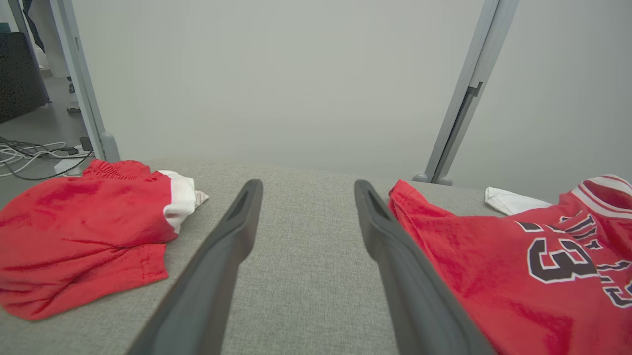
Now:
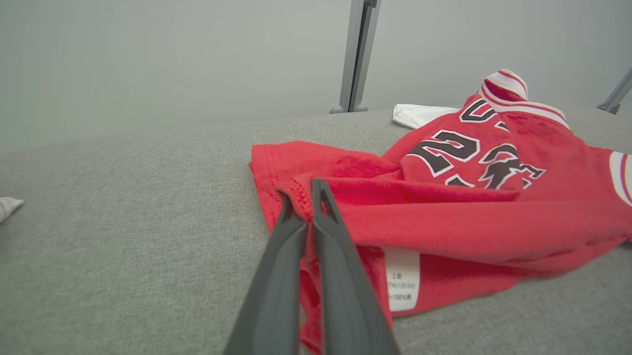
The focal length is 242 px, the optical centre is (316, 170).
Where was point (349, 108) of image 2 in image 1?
[433, 178]
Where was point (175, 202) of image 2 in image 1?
[311, 225]
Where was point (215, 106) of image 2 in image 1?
[315, 153]
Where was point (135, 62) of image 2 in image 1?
[269, 110]
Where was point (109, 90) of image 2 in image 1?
[244, 126]
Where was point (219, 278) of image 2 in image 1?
[347, 288]
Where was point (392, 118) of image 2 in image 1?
[484, 200]
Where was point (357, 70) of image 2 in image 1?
[447, 146]
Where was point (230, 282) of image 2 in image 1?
[356, 293]
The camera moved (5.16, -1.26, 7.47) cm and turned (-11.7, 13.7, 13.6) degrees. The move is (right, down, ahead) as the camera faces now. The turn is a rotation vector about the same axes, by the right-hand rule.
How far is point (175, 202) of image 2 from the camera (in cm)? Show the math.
Same point in image 1: (311, 225)
Lens distortion: small
Without the rotation = (311, 225) rotated by (11.7, -13.7, -13.6) degrees = (260, 182)
Shift in x = 260 - 175 = 85 px
Pixels from centre = 260 - 316 = -56 px
Depth = (focal length × move right - pixels from centre × move ahead) / shift = (242 × 5.16 - (-56) × 7.47) / 85 = (1248.72 - (-418.32)) / 85 = 1667.04 / 85 = 19.6 cm
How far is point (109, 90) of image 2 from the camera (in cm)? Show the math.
Same point in image 1: (244, 126)
Lens distortion: too large to triangulate
Estimated depth ≈ 49.4 cm
